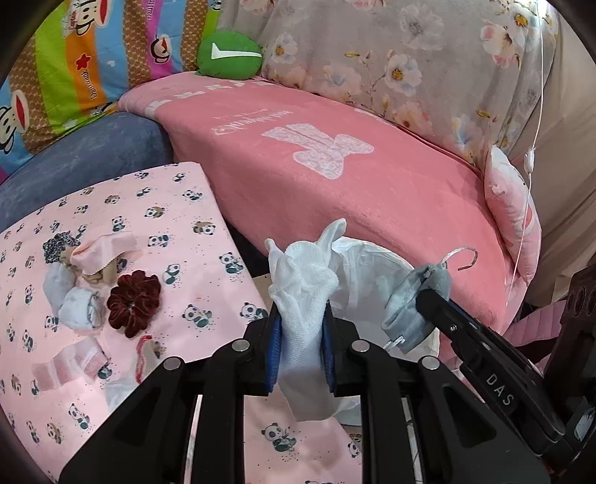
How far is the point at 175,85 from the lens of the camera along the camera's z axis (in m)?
0.684

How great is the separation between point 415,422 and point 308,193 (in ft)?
1.280

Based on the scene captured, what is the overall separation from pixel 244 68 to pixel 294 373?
49.59 inches

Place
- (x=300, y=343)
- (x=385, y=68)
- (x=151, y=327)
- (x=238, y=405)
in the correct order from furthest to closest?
(x=385, y=68) > (x=151, y=327) > (x=300, y=343) > (x=238, y=405)

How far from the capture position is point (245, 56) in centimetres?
84.0

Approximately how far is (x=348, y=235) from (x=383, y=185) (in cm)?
14.7

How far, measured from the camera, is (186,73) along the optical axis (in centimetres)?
78.9

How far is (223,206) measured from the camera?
56.3 cm

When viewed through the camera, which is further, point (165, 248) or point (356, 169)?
point (356, 169)

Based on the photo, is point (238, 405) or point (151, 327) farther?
point (151, 327)

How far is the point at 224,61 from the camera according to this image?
32.07 inches

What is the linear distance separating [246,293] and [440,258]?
0.327 meters

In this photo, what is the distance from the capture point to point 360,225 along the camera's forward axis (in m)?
0.389

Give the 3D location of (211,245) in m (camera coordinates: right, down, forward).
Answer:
(-0.131, 0.002, 0.309)

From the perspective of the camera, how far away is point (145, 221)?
0.999 feet

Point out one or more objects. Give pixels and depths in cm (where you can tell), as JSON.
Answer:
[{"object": "white lined bin", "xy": [373, 268], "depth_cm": 38.8}, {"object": "dark red scrunchie", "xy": [134, 302], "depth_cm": 19.9}, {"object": "pink band", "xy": [71, 363]}, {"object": "green cushion", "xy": [229, 54], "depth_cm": 80.0}, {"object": "white sock", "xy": [304, 290], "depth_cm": 10.2}, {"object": "pink blanket-covered sofa", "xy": [354, 168], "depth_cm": 47.1}]

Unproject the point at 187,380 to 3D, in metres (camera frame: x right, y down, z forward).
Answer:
(-0.040, 0.047, 0.060)

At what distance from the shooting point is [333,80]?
0.823 m
